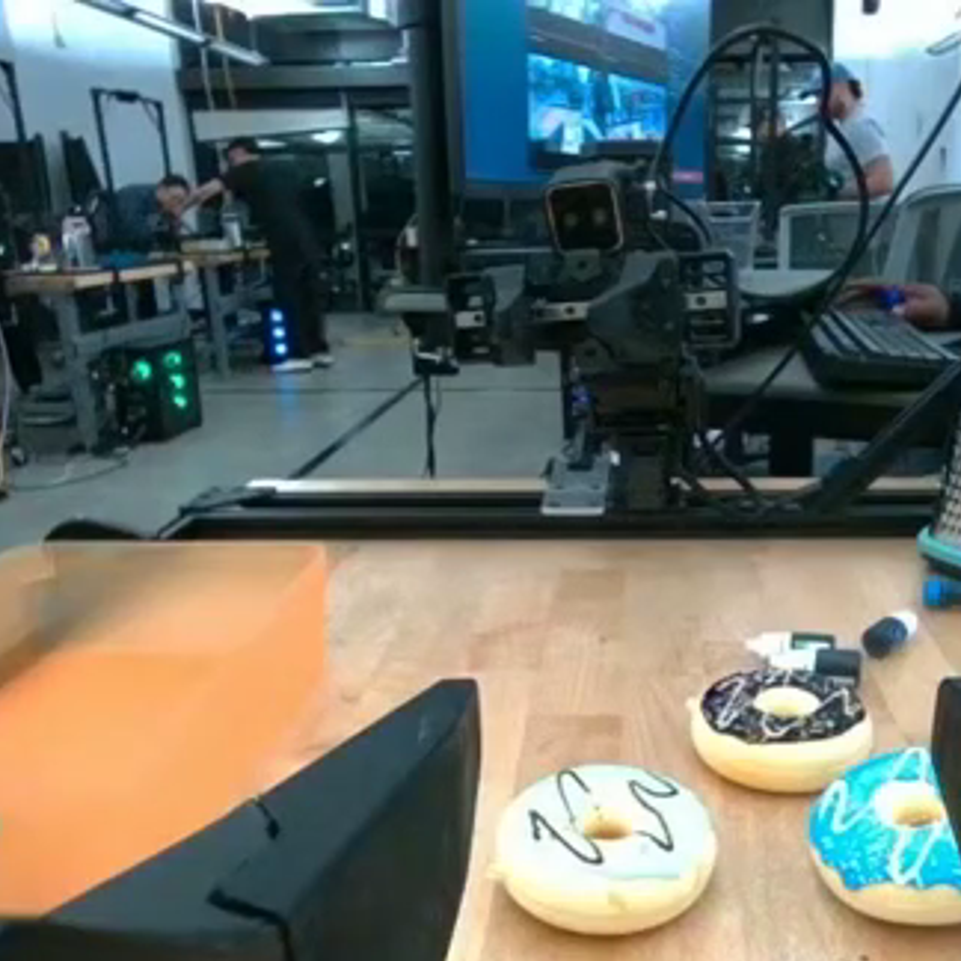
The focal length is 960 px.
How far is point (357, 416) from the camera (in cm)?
481.9
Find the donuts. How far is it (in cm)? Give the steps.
Pixel: (609, 843)
Endpoints: (493, 849), (716, 849)
Size in pixels = 716 − 493 = 223 px
Physical size ≈ 8.1 cm
Distance = focal length × physical size / size in pixels = 960 × 8.1 / 223 = 34.9 cm
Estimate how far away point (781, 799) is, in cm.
42.0
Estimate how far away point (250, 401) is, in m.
5.152
